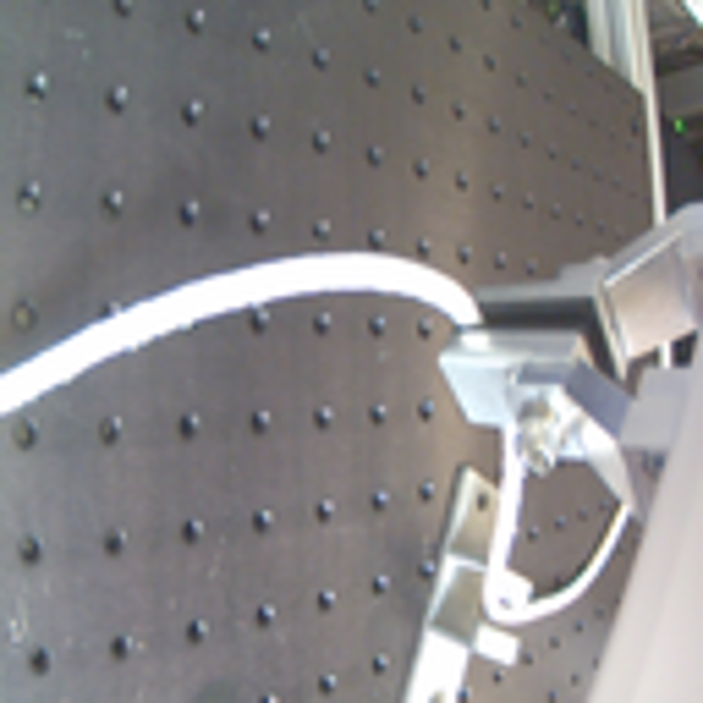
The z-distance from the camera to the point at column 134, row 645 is 6.3 inches.
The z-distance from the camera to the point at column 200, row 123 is 7.0 inches.
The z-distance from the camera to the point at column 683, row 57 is 61.6 inches.
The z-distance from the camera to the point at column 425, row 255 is 9.3 inches.
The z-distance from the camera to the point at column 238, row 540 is 7.2 inches.
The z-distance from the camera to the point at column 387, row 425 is 8.7 inches.
